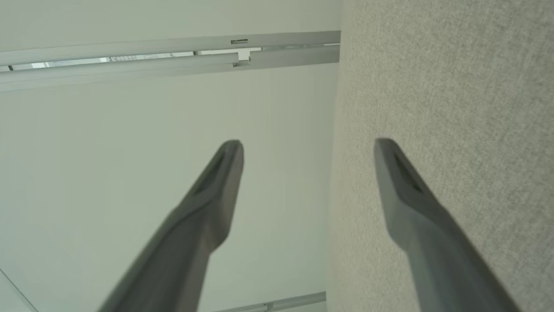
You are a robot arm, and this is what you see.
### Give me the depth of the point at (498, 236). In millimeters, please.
about 154 mm

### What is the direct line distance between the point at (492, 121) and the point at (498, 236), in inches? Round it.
about 2 in

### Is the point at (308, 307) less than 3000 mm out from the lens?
yes

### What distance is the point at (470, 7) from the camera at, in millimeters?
about 145 mm

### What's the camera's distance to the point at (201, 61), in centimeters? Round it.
about 65 cm

